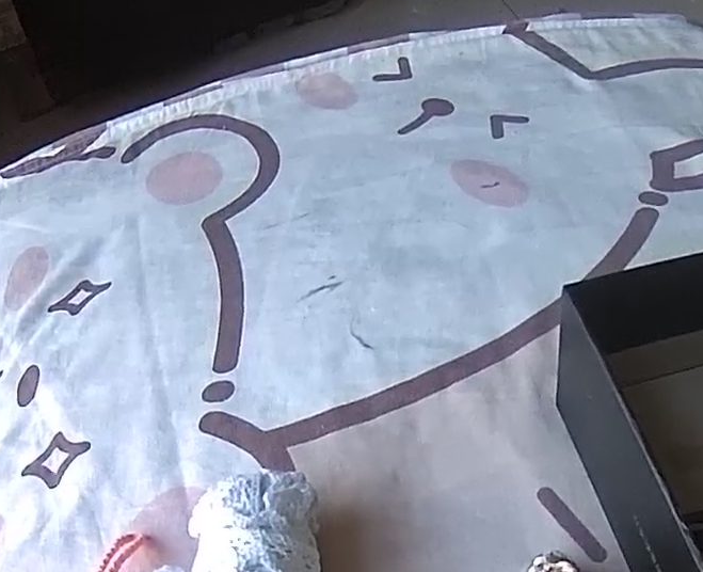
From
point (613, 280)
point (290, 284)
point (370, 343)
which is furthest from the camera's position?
point (290, 284)

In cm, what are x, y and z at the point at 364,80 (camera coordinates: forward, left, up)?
(48.9, -0.3, 12.9)

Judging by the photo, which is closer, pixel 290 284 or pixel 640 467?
pixel 640 467

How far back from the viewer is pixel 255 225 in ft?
1.375

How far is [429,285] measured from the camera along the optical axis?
364 mm

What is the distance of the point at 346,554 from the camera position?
0.279 metres

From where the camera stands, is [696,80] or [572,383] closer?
[572,383]

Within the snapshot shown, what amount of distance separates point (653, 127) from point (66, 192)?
34.6 cm

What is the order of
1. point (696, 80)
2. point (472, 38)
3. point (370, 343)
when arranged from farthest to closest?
point (472, 38)
point (696, 80)
point (370, 343)

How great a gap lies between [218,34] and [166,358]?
0.633 m

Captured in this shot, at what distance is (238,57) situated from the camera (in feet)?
2.980

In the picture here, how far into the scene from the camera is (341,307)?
36.3cm

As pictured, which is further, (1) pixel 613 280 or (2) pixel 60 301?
(2) pixel 60 301

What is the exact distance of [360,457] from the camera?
30.6 centimetres

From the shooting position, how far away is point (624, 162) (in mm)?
406

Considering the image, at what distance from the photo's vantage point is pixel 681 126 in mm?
423

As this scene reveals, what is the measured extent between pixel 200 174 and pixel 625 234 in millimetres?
240

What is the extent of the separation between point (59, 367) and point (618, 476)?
27.1cm

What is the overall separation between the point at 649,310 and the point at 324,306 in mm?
150

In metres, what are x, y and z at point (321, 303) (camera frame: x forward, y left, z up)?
(0.368, 0.014, -0.008)

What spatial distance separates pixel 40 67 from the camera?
85.7cm

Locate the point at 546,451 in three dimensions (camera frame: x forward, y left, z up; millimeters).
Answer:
(292, -74, -63)

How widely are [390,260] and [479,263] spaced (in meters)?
0.042
